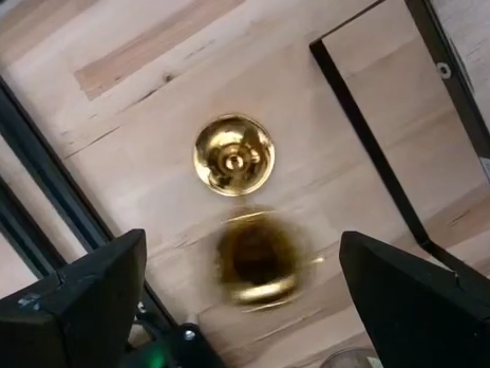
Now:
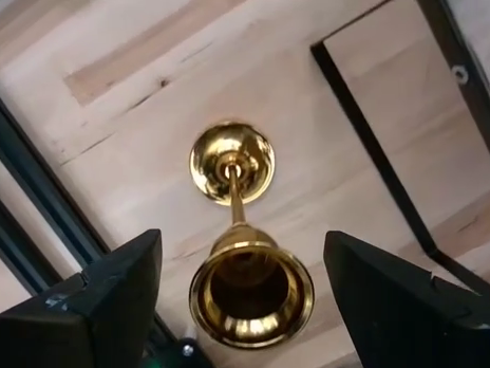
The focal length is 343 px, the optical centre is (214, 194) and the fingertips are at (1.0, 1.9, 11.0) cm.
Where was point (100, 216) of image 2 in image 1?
[107, 205]
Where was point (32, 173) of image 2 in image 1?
[42, 164]
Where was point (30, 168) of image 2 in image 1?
[40, 159]
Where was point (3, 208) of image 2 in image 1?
[13, 197]
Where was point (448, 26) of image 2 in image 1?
[432, 26]
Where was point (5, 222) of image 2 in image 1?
[16, 210]
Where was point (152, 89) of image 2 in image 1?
[158, 84]
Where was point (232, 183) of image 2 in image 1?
[234, 175]
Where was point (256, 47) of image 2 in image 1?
[257, 44]
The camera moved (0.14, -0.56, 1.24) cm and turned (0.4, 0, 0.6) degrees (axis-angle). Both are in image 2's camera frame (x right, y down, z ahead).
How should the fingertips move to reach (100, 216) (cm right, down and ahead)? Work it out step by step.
Match in image 1: (107, 205)
Lens distortion: small
Without the rotation = (107, 205) rotated by (-0.4, 0, -0.6) degrees = (107, 209)
Shift in x = 107 − 100 = 7 px, too small to triangulate
Estimated depth ≈ 29.3 cm
Right of the camera = (x − centre x) × depth / focal length = (100 − 214) × 29.3 / 343 = -9.7 cm
Down from the camera = (y − centre y) × depth / focal length = (216 − 194) × 29.3 / 343 = 1.9 cm
From the fingertips = (right, down, depth) − fingertips = (-9.7, 1.9, 29.3) − (1.0, 1.9, 11.0) = (-10.7, 0.0, 18.3) cm
Between the fingers? no
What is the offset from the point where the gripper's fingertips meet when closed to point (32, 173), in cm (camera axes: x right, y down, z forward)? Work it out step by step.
Match in image 1: (42, 164)
Lens distortion: small
Without the rotation = (42, 164) rotated by (-0.4, 0, -0.6) degrees = (42, 168)
Shift in x = 42 − 32 = 10 px
Pixels from centre = 42 − 214 = -172 px
Depth = (focal length × move right − pixels from centre × move ahead) / shift = (343 × 0.14 − (-172) × 1.24) / 10 = (48.02 − (-213.28)) / 10 = 261.3 / 10 = 26.1 cm
Right of the camera ≈ -14.0 cm
Down from the camera ≈ -1.5 cm
From the fingertips = (right, down, depth) − fingertips = (-14.0, -1.5, 26.1) − (1.0, 1.9, 11.0) = (-15.0, -3.4, 15.1) cm
Between the fingers? no
